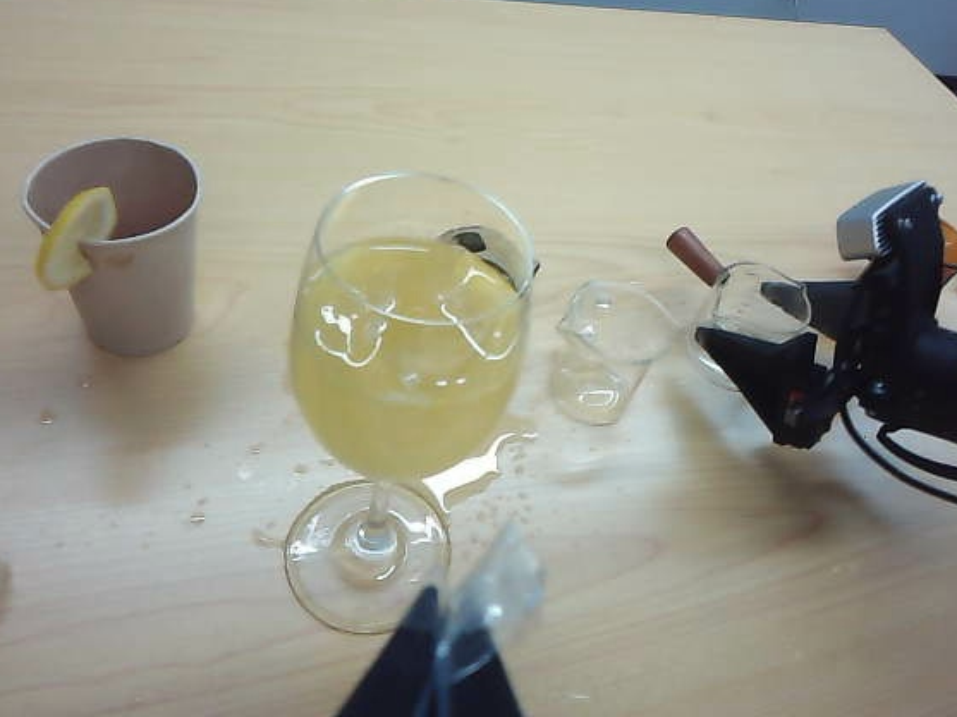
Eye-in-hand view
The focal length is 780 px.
### Figure out whether the lemon slice lies left or right of the hand.
Left

### In this picture, the beige cup seen at column 134, row 305 is left of the gripper or right?
Left

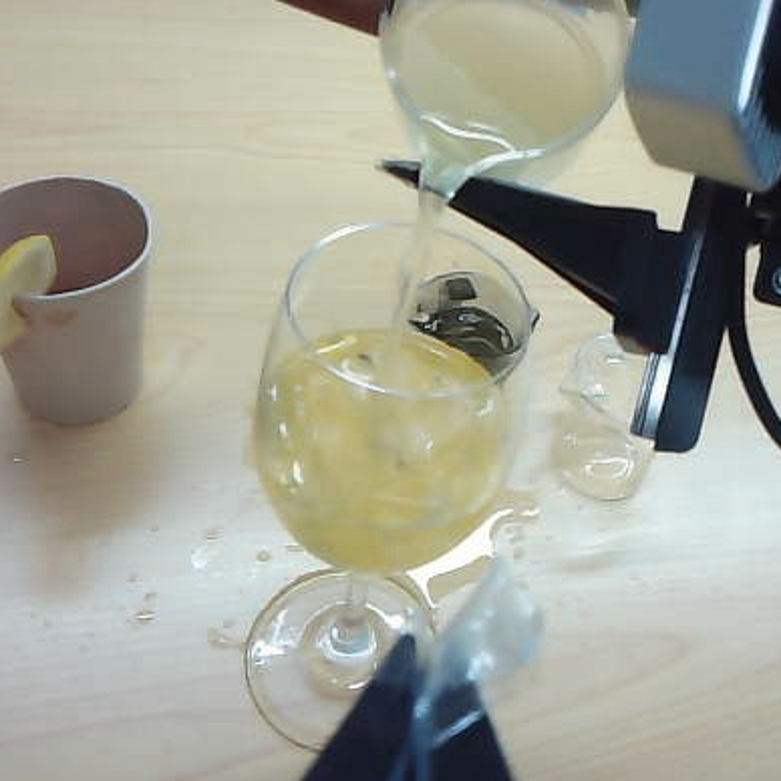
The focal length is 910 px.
### Figure out whether the lemon slice lies left or right of the hand.
Left

### In this picture, the beige cup is left of the gripper or right?
Left

